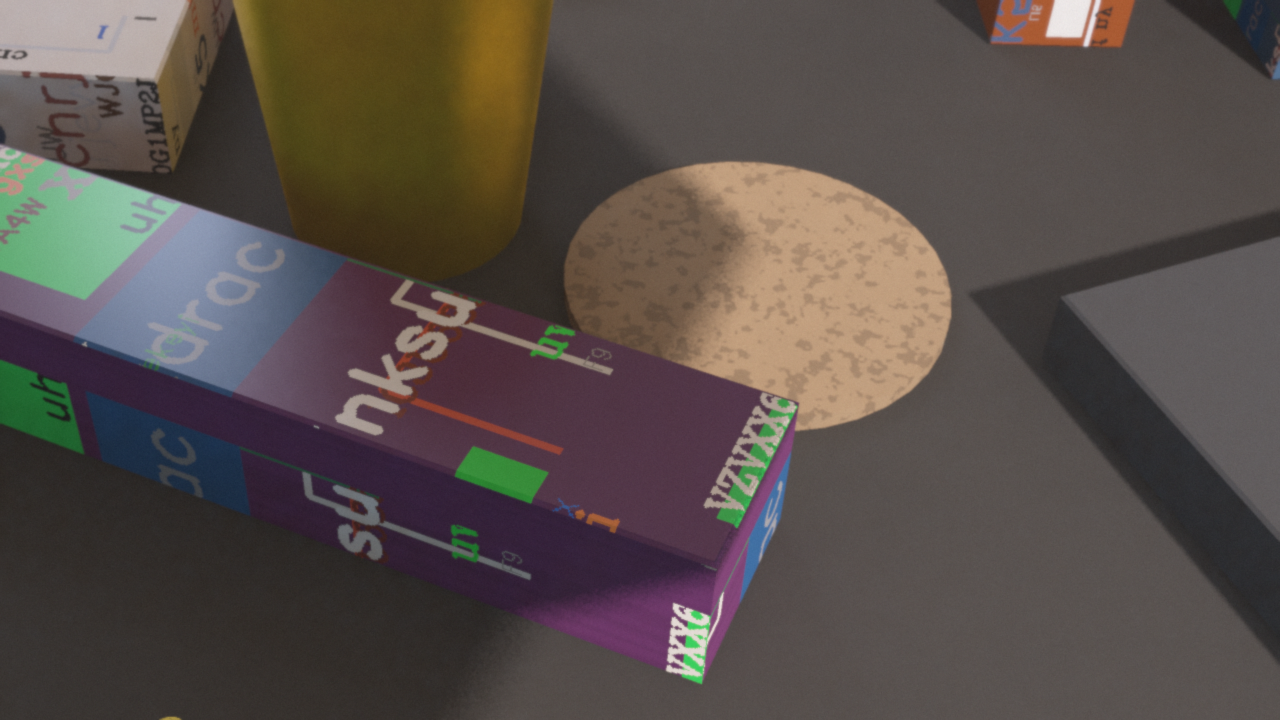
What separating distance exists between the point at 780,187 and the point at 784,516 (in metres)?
0.104

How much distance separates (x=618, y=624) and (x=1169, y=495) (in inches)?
4.77

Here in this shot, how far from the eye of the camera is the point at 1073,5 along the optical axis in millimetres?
465

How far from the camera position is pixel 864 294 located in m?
0.387

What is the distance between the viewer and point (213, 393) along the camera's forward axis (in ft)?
1.026

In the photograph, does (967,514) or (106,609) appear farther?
(967,514)

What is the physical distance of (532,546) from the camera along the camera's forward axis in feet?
0.998

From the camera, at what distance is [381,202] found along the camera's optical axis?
1.206 feet

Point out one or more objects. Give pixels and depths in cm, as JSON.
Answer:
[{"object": "coaster", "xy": [765, 285], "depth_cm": 38.8}]

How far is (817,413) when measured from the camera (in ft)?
1.177

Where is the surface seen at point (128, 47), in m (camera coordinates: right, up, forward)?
(-0.122, 0.074, 0.402)

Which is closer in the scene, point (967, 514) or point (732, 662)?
point (732, 662)

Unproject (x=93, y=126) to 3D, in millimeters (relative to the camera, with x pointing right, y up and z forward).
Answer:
(-130, 56, 402)

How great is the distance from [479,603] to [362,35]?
113 mm

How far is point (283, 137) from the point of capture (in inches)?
14.43

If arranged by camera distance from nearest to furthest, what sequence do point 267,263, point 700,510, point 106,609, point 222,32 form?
point 700,510 → point 106,609 → point 267,263 → point 222,32

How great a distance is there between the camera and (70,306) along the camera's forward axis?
32.6cm

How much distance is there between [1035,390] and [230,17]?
0.241 m
